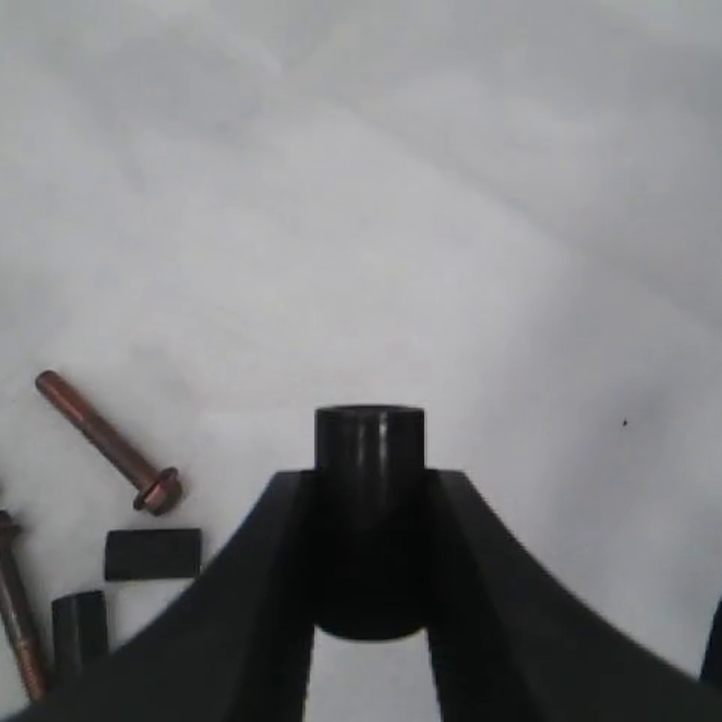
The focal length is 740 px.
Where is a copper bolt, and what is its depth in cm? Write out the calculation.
Pixel: (160, 488)
Opposite edges: (54, 407), (175, 504)
Size in pixels = √((175 − 54)² + (504 − 407)²) = 155 px
Physical size ≈ 6.3 cm
Distance = focal length × physical size ÷ size in pixels = 740 × 6.3 ÷ 155 = 30.1 cm
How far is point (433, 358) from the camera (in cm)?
35.1
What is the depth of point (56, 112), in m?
0.362
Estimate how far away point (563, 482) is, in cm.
33.8
